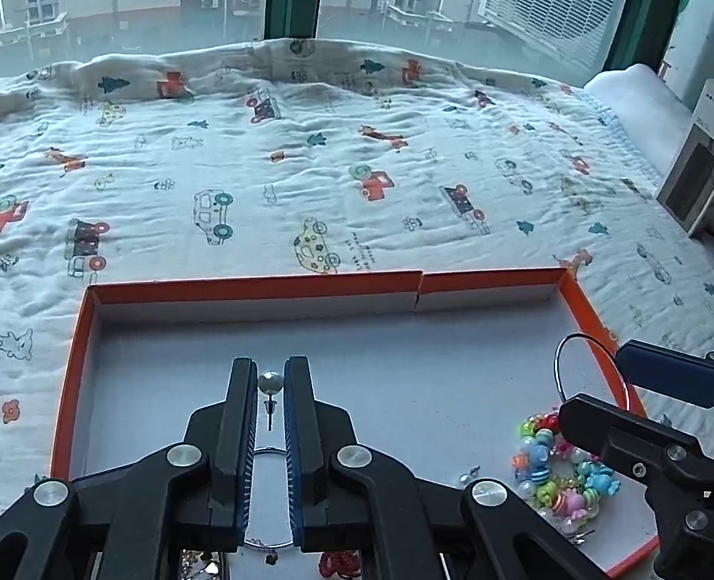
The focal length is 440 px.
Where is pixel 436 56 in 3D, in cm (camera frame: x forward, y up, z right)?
(52.9, 31.0, 12.0)

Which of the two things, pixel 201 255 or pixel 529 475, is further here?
pixel 201 255

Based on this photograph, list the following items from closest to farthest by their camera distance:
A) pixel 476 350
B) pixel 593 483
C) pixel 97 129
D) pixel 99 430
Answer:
pixel 99 430 → pixel 593 483 → pixel 476 350 → pixel 97 129

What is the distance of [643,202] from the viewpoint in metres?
0.46

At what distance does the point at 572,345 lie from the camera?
0.28 m

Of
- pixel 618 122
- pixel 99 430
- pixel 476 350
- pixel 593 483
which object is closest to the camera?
pixel 99 430

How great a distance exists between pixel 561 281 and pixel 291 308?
190mm

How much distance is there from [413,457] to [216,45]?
443 mm

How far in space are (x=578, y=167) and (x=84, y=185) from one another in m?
0.51

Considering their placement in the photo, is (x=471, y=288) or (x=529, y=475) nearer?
(x=529, y=475)

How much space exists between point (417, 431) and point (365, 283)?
86mm

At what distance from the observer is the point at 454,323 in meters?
0.27

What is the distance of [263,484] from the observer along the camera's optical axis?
0.606 feet

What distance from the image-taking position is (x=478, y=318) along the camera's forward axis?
0.28 m

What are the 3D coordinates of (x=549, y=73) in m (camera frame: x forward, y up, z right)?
(0.620, 0.346, 0.338)

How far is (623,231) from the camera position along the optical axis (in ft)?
1.31

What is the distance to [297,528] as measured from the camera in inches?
2.97

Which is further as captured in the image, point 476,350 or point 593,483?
point 476,350

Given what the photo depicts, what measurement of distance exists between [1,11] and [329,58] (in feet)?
1.21

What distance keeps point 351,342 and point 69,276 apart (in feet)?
0.59

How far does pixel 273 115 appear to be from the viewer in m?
0.37

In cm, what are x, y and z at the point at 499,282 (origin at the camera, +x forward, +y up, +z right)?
(27.5, 0.4, 9.3)

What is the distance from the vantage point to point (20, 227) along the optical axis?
238mm
